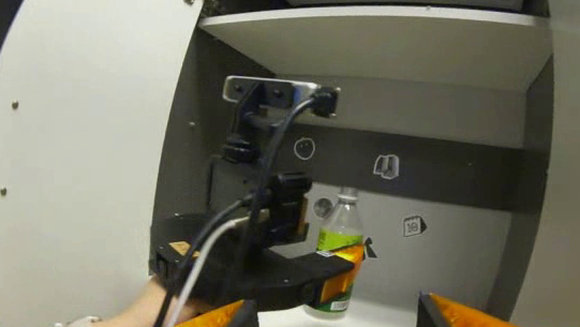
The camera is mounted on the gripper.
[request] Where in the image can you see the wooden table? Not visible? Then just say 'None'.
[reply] None
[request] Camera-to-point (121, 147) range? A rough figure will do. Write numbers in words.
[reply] three hundred ninety-seven millimetres
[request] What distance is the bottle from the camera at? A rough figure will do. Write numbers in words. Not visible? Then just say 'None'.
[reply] four hundred fifty-four millimetres
